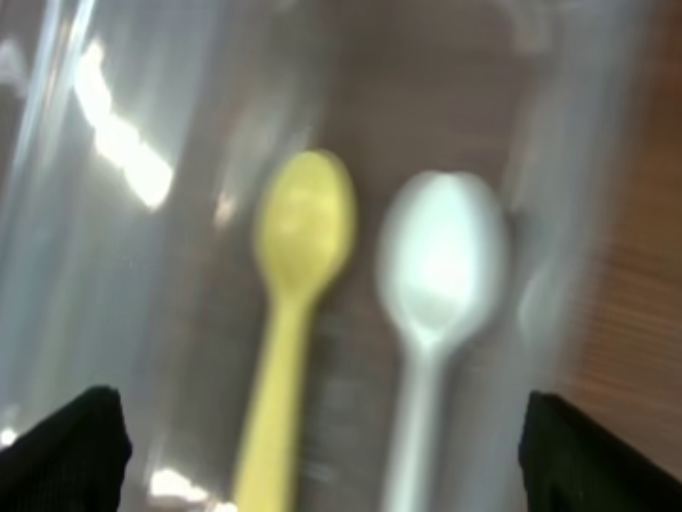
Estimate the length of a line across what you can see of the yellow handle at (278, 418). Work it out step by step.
Real size ~ 1.9 cm
Opposite edges: (250, 416), (299, 421)
Size in the image = sqrt((299 - 250)**2 + (421 - 416)**2) = 49 px
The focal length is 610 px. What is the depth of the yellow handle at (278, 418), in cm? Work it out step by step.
Distance from the camera = focal length * real size / size in the image = 610 * 1.9 / 49 = 23.7 cm
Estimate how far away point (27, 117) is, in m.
0.280
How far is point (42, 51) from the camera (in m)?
0.281
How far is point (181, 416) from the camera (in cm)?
25.3
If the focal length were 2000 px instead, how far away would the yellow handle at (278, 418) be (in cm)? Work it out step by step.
Distance from the camera = focal length * real size / size in the image = 2000 * 1.9 / 49 = 77.6 cm
